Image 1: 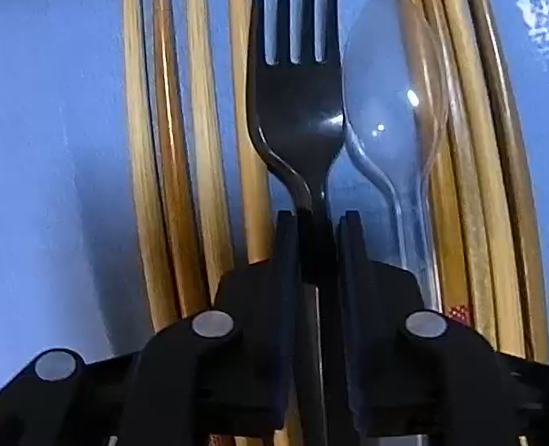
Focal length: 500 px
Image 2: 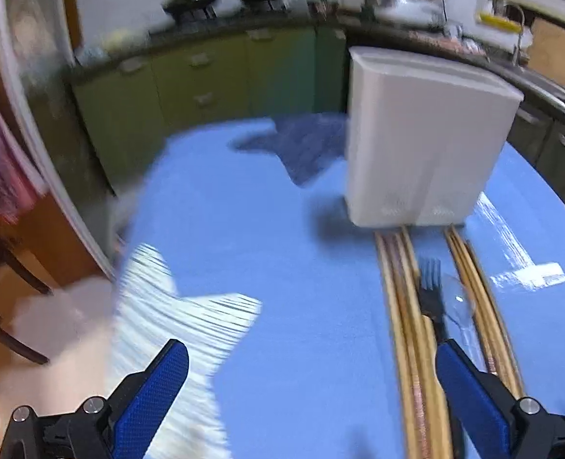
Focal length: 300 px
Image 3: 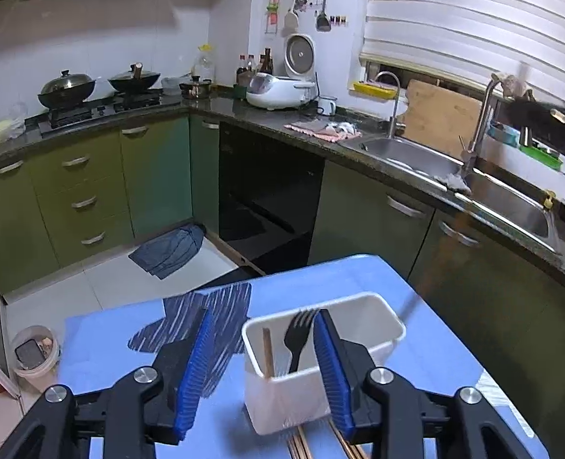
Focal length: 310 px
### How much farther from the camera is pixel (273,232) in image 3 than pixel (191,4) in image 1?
121 cm

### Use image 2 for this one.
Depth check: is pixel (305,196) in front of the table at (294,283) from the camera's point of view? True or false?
false

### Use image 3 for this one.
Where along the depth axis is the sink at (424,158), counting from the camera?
104 cm

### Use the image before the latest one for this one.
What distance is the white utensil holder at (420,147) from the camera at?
21 cm

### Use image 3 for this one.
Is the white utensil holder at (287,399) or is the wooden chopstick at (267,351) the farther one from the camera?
the wooden chopstick

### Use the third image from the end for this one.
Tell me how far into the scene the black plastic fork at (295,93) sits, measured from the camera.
12 cm

